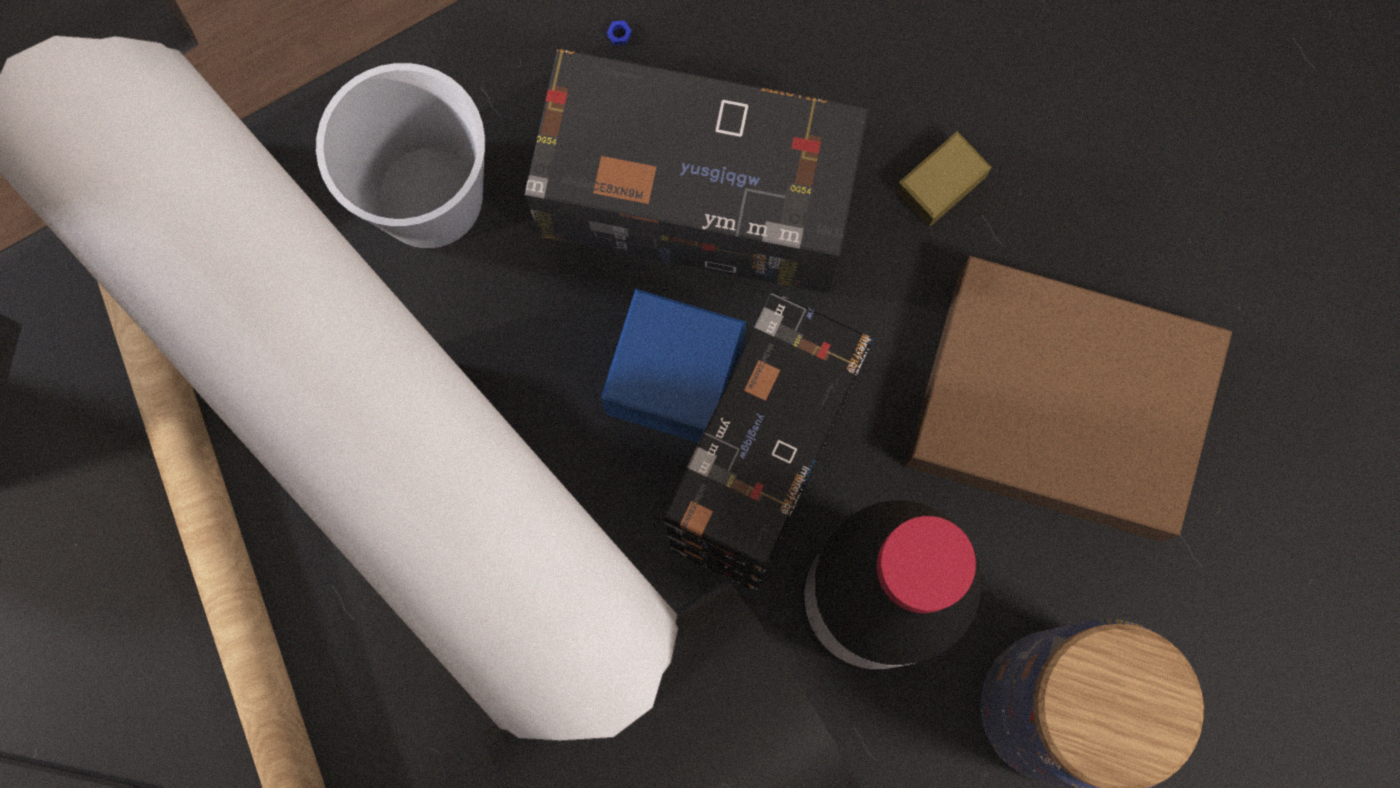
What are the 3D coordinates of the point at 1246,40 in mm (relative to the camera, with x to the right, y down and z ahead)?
(251, -162, 877)

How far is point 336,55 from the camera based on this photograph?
1.672 metres

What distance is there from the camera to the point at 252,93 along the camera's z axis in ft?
5.469

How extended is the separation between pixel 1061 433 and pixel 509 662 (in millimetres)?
439

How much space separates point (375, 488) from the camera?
41.8cm

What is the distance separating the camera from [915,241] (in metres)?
0.862

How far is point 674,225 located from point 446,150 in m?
0.134

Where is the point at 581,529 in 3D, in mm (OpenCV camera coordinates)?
(-27, 31, 434)

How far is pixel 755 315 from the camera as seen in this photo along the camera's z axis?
33.75 inches

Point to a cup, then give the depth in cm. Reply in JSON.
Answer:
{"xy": [405, 153], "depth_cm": 86.5}

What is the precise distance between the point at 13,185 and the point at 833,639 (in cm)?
39.1

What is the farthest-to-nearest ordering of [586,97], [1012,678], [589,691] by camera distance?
[586,97] → [1012,678] → [589,691]

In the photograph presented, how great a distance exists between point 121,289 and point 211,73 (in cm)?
131.1

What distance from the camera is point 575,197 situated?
0.790 metres

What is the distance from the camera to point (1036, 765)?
0.734 meters

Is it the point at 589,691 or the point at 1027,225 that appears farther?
the point at 1027,225

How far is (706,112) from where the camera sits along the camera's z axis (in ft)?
2.610

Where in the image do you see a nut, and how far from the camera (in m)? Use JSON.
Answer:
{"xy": [617, 26], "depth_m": 0.876}

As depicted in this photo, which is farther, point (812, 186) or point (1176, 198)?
point (1176, 198)
